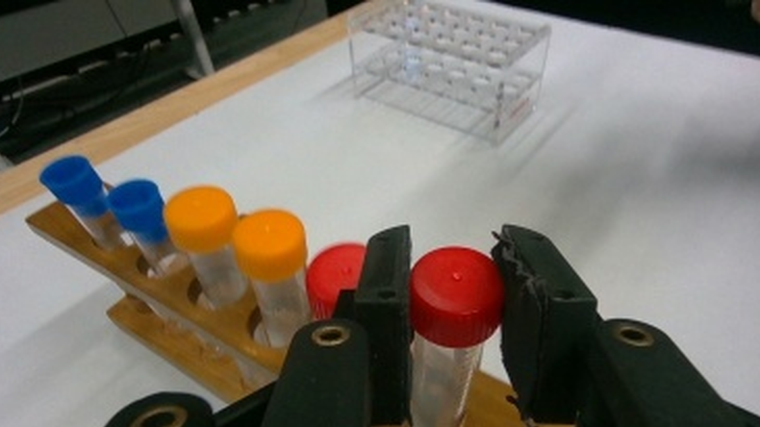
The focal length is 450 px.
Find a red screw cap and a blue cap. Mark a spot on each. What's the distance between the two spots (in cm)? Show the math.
Red screw cap: pixel (457, 296), depth ≈ 8.3 cm
Blue cap: pixel (134, 198), depth ≈ 15.1 cm
Difference across the image ≈ 10.5 cm
Depth difference = 15.1 - 8.3 = 6.8 cm
Distance = sqrt(difference across the image^2 + depth difference^2) = sqrt(10.5^2 + 6.8^2) = 12.5 cm
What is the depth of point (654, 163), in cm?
35.5
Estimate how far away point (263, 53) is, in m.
0.561
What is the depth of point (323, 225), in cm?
31.5
